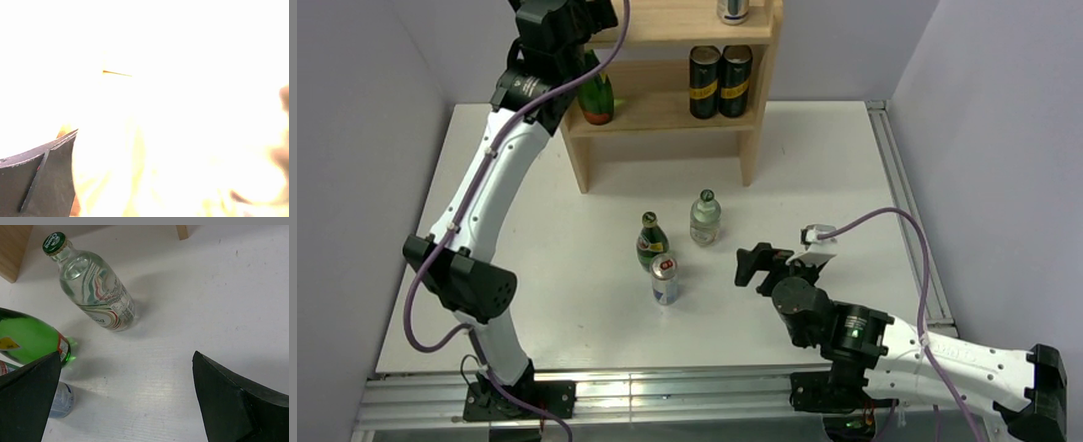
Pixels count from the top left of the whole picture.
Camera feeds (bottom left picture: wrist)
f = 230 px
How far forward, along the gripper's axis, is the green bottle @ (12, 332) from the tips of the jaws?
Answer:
approximately 9.5 cm
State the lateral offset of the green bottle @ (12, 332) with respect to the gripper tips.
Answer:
left: 14.3 cm
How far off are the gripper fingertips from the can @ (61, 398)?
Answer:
approximately 20.4 cm
